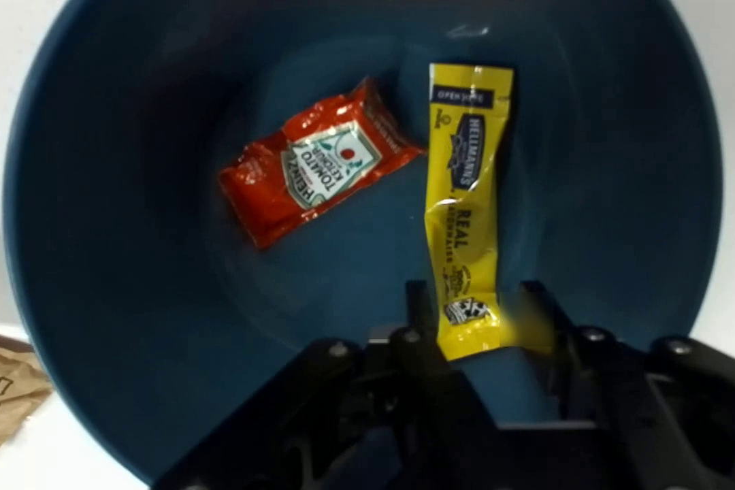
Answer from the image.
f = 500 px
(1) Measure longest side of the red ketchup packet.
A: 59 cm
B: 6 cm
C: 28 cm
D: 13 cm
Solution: B: 6 cm
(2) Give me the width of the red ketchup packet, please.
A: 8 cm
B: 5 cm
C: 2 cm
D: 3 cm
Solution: D: 3 cm
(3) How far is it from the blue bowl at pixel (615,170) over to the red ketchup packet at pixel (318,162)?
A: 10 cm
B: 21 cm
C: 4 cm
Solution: A: 10 cm
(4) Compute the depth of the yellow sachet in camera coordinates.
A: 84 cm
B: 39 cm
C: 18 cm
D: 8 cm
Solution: C: 18 cm
